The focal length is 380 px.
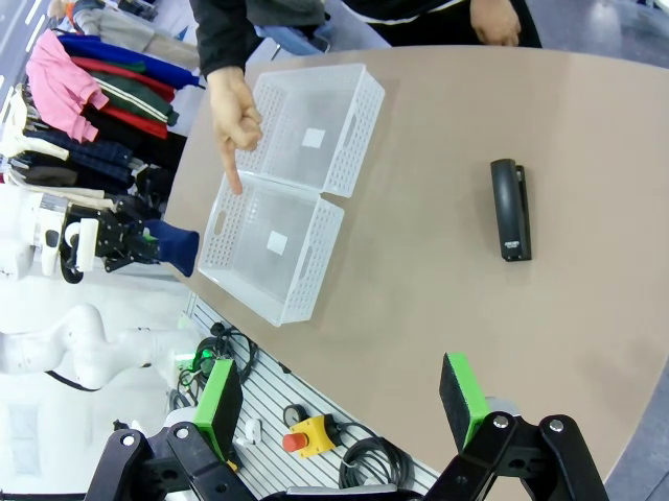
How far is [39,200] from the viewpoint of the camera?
1.554ft

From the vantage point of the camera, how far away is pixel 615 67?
34.9 cm

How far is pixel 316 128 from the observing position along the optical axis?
68.5 centimetres

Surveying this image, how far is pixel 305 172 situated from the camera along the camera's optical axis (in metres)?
0.683

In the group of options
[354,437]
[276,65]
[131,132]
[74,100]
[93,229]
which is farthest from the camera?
[131,132]

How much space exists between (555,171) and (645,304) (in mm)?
192

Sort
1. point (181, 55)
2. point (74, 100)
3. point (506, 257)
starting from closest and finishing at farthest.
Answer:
1. point (506, 257)
2. point (74, 100)
3. point (181, 55)

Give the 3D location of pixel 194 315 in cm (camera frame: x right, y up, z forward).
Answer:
(-44.5, -18.4, 114.4)

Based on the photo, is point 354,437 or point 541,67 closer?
point 541,67

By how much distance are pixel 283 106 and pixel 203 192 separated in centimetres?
32.6

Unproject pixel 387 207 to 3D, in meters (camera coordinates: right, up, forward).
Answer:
(0.078, 0.076, 0.560)

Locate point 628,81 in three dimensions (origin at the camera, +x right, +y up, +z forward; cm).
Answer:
(37.0, 22.2, 33.7)

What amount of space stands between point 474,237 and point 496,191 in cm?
7.9

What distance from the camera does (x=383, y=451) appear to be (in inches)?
25.10

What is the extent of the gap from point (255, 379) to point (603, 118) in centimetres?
89.9

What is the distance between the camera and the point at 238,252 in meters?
0.784

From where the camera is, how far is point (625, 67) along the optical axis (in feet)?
1.112

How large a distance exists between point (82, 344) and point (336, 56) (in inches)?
36.13

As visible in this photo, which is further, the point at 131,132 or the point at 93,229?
the point at 131,132

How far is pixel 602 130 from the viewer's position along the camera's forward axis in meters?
0.363

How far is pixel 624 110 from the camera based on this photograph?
0.343 metres

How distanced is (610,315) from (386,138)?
41.4 cm

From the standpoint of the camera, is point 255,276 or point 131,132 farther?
point 131,132
